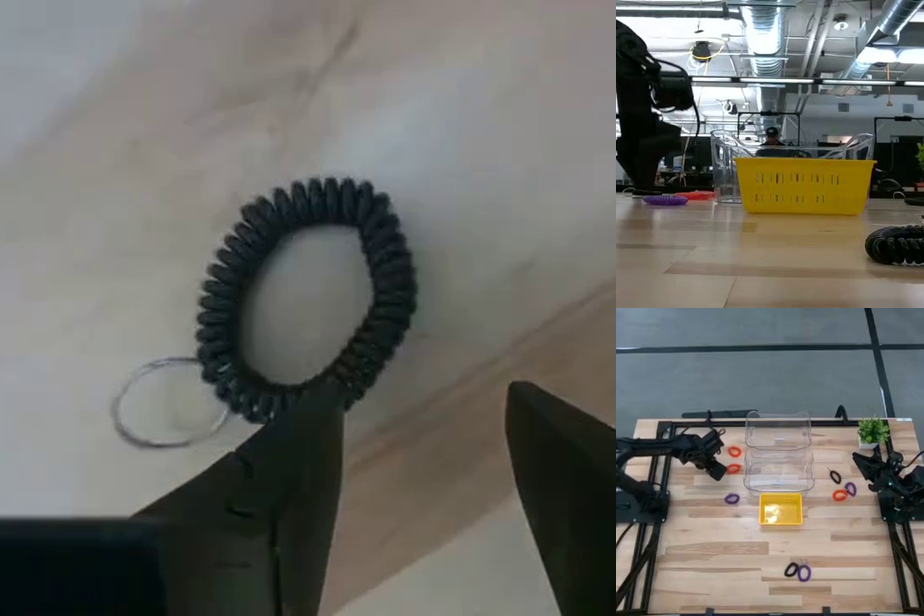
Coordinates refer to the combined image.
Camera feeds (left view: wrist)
Q: What's the z-distance of the black spring keychain at (x=308, y=300) from the camera (cm)?
A: 12
Q: Tell me whether the black spring keychain at (x=308, y=300) is left or right of the end effector.
A: left
